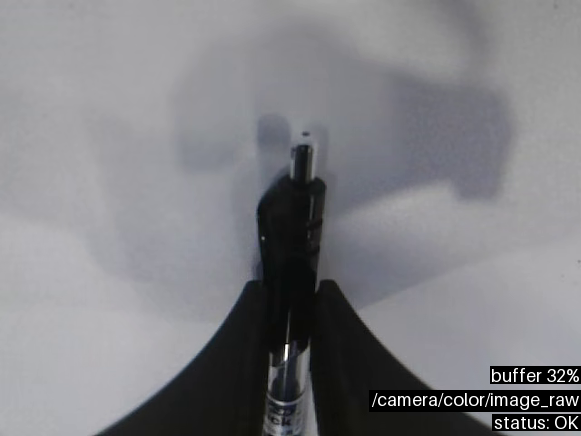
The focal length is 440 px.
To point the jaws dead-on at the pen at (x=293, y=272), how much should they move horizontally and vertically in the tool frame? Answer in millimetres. right: 1, then up: 13
